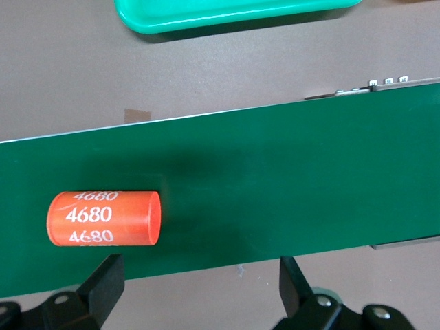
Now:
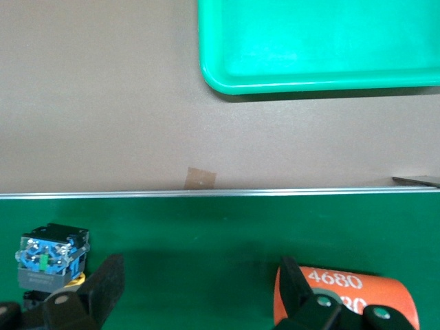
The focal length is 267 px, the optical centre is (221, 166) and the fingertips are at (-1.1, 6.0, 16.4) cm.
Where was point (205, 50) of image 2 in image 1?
out of view
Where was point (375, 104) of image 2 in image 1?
[284, 33]
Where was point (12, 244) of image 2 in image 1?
out of view
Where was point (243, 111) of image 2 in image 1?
[167, 50]
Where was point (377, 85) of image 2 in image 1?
[279, 13]
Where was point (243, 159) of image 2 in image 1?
[173, 96]
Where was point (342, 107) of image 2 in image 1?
[255, 38]
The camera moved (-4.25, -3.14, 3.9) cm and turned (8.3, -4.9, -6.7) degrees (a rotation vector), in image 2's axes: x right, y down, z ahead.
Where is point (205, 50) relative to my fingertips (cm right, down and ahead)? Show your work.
Same point in image 1: out of view, so can't triangulate
Estimated depth ≈ 23.9 cm
Right of the camera = (x − centre x) × depth / focal length = (205 − 221) × 23.9 / 267 = -1.4 cm
Down from the camera = (y − centre y) × depth / focal length = (50 − 166) × 23.9 / 267 = -10.4 cm
From the fingertips = (right, down, depth) − fingertips = (-1.4, -10.4, 23.9) − (-1.1, 6.0, 16.4) = (-0.3, -16.4, 7.5) cm
Between the fingers? no
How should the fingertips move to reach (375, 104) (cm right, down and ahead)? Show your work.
Same point in image 1: (284, 33)
Lens distortion: small
Without the rotation = (284, 33) rotated by (-8.3, 4.9, 6.7) degrees = (317, 85)
Parallax in x = 317 − 375 = -58 px
Pixels from centre = 317 − 221 = 96 px
Depth = (focal length × move right − pixels from centre × move ahead) / parallax = (267 × (-4.25) − 96 × 3.9) / (-58) = (-1134.75 − 374.4) / (-58) = -1509.15 / (-58) = 26.0 cm
Right of the camera ≈ 15.2 cm
Down from the camera ≈ -6.0 cm
From the fingertips = (right, down, depth) − fingertips = (15.2, -6.0, 26.0) − (-1.1, 6.0, 16.4) = (16.3, -12.0, 9.6) cm
Between the fingers? no
